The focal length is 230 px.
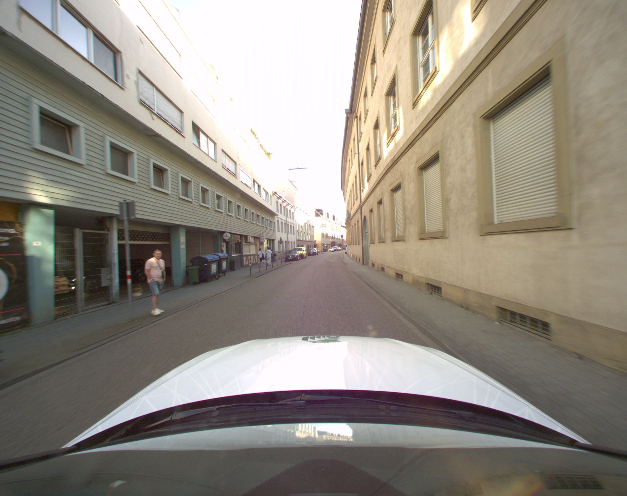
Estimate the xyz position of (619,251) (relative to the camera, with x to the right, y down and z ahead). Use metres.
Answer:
(3.25, 0.05, 2.52)

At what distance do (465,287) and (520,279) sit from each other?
1.47 meters

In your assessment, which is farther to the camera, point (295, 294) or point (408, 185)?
point (408, 185)

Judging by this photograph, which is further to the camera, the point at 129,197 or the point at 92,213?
the point at 129,197

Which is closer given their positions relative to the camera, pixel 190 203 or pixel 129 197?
pixel 129 197

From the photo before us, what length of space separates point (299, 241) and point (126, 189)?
144ft

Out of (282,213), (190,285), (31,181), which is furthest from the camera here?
(282,213)

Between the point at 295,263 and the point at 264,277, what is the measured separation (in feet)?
35.5

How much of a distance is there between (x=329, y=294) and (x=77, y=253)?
7.73 m

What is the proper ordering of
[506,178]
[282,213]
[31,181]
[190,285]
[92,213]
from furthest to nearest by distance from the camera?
[282,213]
[190,285]
[92,213]
[31,181]
[506,178]

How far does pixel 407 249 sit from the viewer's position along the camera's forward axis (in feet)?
28.3

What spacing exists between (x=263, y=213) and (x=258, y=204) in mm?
2998

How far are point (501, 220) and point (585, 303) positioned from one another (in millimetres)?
1896

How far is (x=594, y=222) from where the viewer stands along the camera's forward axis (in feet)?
8.97

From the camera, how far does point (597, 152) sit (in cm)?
267

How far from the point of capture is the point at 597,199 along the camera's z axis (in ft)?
8.86

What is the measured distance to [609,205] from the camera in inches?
102

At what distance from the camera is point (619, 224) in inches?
99.3

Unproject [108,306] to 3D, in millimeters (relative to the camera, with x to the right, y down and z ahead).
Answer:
(-6838, 1923, 7648)

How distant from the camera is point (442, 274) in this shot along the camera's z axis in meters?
6.20

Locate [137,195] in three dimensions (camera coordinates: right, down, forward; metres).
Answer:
(-6.81, -1.92, 8.84)

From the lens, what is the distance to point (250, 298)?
7448 millimetres

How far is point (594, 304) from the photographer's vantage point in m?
2.77
